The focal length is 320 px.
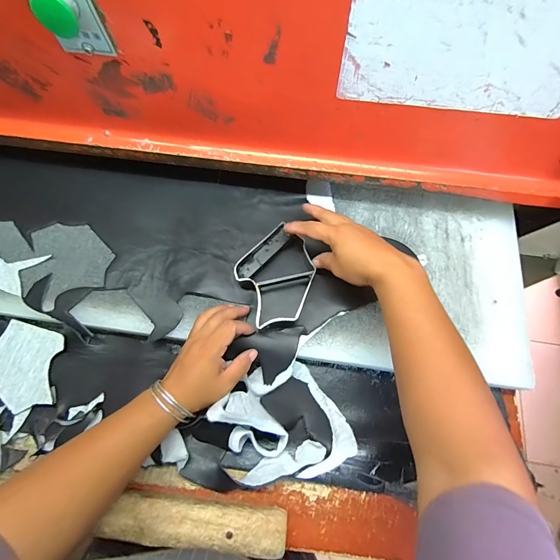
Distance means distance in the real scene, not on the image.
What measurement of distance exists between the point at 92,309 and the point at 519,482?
50.7 cm

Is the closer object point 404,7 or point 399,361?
point 404,7

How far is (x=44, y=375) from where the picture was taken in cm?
44.9

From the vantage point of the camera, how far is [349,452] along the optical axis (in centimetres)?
40.8

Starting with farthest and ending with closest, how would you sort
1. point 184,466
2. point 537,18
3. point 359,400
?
point 359,400
point 184,466
point 537,18

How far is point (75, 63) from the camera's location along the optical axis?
14.61 inches

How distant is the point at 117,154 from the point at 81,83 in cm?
10.4

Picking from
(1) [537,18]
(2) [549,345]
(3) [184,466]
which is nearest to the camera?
(1) [537,18]

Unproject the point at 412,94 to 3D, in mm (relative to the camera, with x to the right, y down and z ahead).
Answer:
(145, -204, 347)

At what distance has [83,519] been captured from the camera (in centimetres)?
30.9

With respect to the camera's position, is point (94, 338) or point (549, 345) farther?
point (549, 345)

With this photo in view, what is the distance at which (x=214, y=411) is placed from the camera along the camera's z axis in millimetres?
359

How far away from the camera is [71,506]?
300 mm

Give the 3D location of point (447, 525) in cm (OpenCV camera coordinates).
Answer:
(12.8, 18.7, 24.9)

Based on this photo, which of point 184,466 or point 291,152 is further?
point 291,152

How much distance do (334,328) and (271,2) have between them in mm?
366

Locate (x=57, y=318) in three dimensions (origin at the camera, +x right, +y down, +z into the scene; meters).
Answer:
(-0.307, 0.053, 0.455)

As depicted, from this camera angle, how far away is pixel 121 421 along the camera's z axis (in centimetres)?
35.3

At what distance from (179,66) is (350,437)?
0.487 meters

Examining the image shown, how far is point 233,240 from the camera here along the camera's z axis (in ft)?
1.626

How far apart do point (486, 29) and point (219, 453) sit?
0.524 meters

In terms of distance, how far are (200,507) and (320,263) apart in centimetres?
32.4

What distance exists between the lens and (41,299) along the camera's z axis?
0.462 metres
